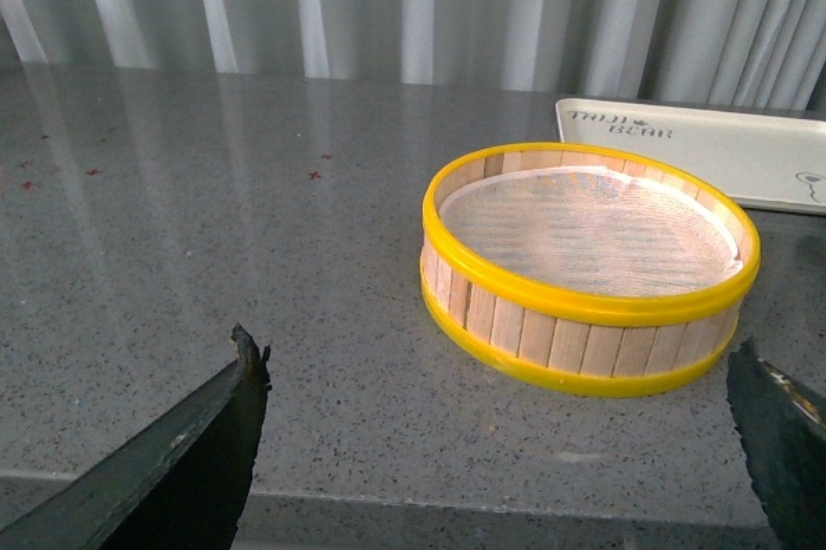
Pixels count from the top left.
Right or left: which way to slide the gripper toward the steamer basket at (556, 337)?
right
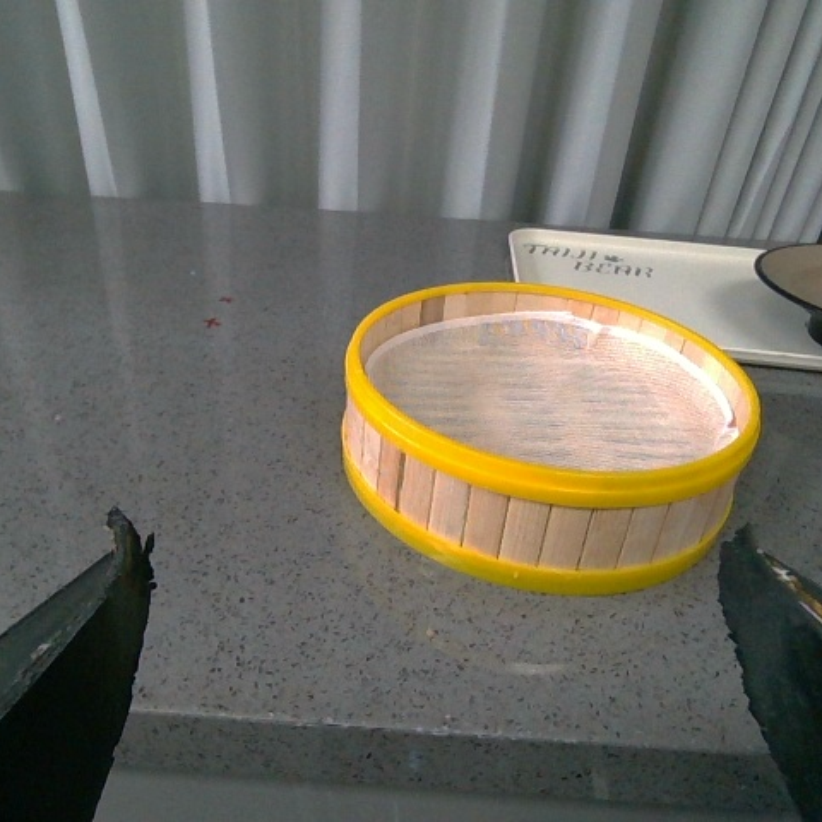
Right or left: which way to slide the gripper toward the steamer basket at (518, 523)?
right
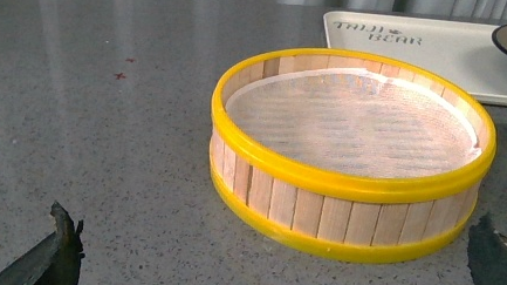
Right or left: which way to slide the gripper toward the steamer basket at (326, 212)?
right
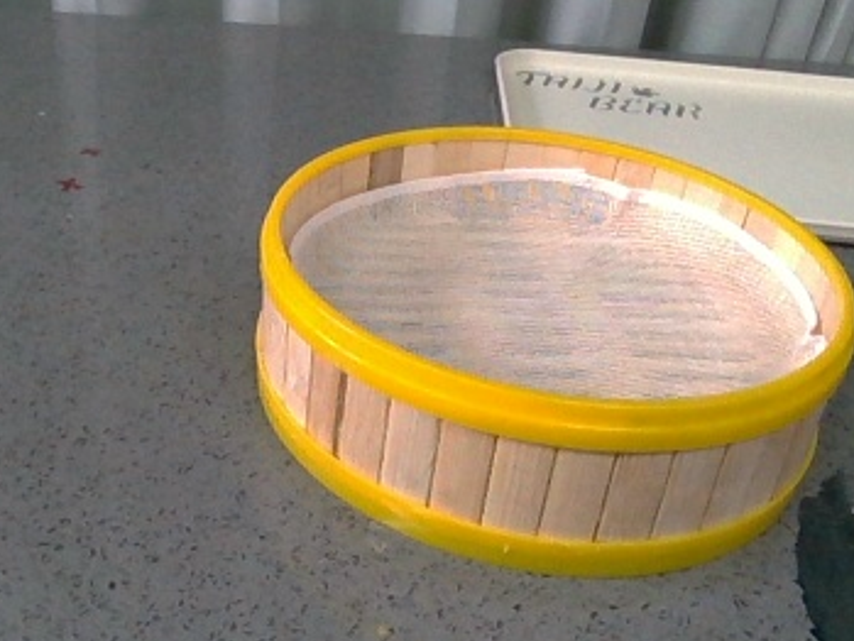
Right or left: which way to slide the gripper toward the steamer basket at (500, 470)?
right
